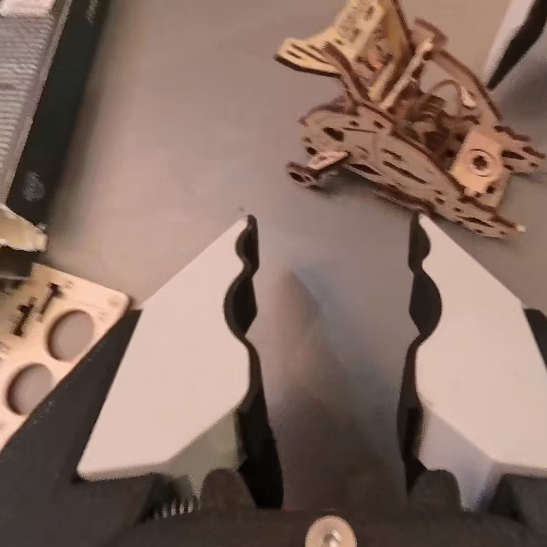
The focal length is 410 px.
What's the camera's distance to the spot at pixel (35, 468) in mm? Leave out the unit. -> 68
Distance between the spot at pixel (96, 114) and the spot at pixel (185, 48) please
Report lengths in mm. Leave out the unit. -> 57
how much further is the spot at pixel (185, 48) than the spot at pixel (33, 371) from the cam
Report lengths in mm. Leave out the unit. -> 36
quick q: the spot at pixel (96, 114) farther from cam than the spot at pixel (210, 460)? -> yes
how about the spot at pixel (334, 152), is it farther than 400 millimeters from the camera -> no
